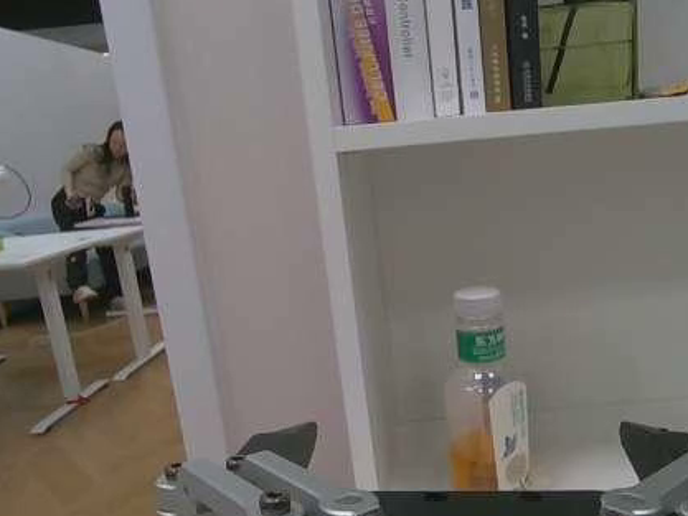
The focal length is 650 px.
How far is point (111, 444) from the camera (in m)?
2.552
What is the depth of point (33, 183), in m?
4.843
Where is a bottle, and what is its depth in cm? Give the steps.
Pixel: (484, 401)
Endpoints: (444, 392), (521, 385)
Size in the image = √((521 − 444)² + (392 − 385)²) = 77 px
True size ≈ 6.5 cm
Distance = focal length × true size ÷ size in the image = 650 × 6.5 ÷ 77 = 54.9 cm
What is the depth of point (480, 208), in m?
0.722
